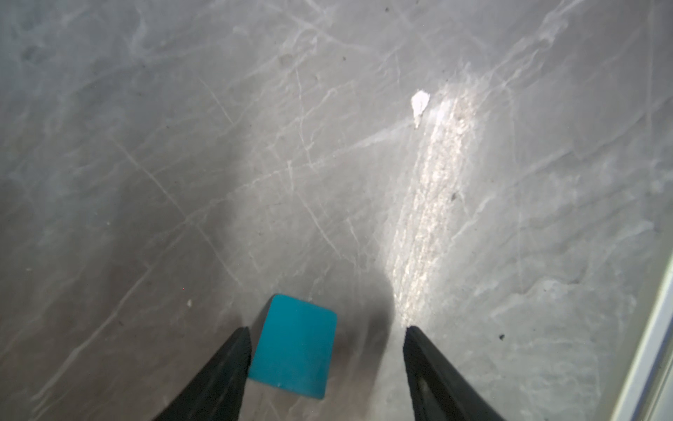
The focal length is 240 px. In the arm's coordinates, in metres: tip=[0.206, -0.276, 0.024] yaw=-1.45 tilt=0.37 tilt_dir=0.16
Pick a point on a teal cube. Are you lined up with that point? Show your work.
Teal cube: pixel (293, 346)
Where the gripper would land: (326, 335)
Gap right in the image ≈ -0.012 m
Gap up in the image ≈ -0.002 m
Image right, in the arm's axes = (cos(yaw), sin(yaw)) = (cos(-1.45), sin(-1.45)) = (0.121, -0.993)
Image up, in the arm's axes = (-sin(yaw), cos(yaw)) = (0.993, 0.121)
Move = gap right × image right + gap up × image up = -0.012 × (0.121, -0.993) + (-0.002) × (0.993, 0.121) = (-0.003, 0.012) m
New position = tip + move = (0.206, -0.276) + (-0.003, 0.012) = (0.203, -0.264) m
Length of the move = √((-0.003)² + 0.012²) = 0.012 m
Lined up (within 0.02 m)? 0.012 < 0.02, so yes
